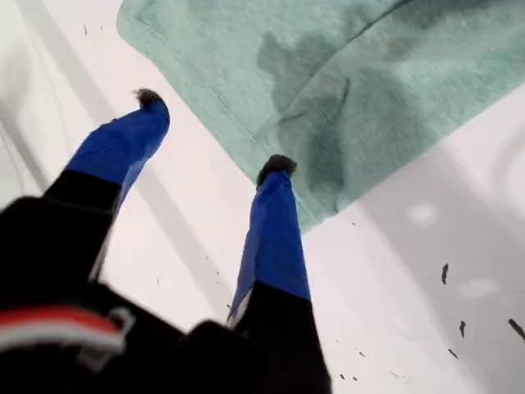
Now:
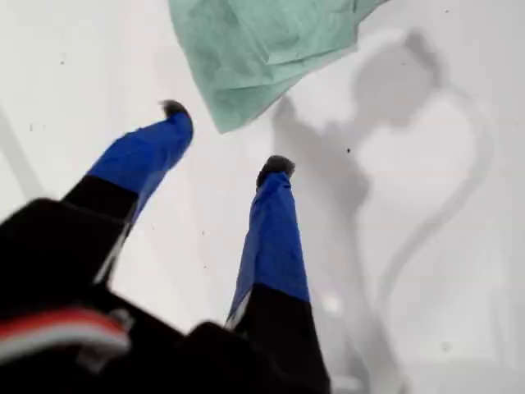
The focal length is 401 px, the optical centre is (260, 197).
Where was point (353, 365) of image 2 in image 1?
out of view
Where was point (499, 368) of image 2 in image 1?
out of view
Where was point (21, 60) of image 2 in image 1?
out of view
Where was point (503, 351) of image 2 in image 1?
out of view
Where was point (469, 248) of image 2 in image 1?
out of view
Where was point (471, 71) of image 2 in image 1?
out of view
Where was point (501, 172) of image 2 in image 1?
out of view
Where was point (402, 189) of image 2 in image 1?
out of view
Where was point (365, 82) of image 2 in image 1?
out of view
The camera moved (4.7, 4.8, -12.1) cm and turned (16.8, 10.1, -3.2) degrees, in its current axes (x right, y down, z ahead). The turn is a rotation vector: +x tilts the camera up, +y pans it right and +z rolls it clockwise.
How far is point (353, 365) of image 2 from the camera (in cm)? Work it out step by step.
In image 1: out of view, so can't triangulate
Estimated depth ≈ 29.5 cm
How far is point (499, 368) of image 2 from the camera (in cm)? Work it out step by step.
In image 1: out of view, so can't triangulate
Estimated depth ≈ 25.7 cm
